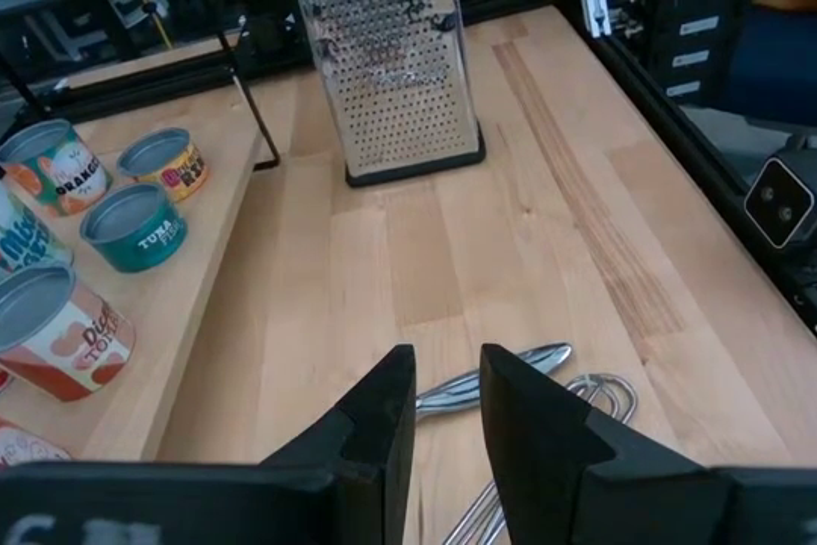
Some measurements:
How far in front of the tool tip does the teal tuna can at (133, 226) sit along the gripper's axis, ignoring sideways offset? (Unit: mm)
The teal tuna can at (133, 226) is 243 mm ahead.
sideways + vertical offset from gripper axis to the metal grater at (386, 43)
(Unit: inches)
Aligning the claw with the metal grater at (386, 43) in the tool frame takes 0.8 in to the left and 3.8 in up.
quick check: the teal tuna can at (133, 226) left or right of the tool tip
Confirmed: left.
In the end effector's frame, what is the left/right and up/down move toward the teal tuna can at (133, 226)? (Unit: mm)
The alignment correction needed for the teal tuna can at (133, 226) in the end effector's frame is 201 mm to the left and 29 mm down.
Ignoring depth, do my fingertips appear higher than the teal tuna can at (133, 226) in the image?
No.
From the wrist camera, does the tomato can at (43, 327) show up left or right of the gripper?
Left.
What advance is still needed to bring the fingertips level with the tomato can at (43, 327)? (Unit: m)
About 0.132 m along the axis.
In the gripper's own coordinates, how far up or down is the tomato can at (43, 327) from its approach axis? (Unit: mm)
The TCP, moving up or down in the gripper's frame to center on the tomato can at (43, 327), needs to go 55 mm down.
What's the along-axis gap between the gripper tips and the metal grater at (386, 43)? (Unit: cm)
Still 30.0 cm.
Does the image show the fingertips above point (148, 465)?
Yes.
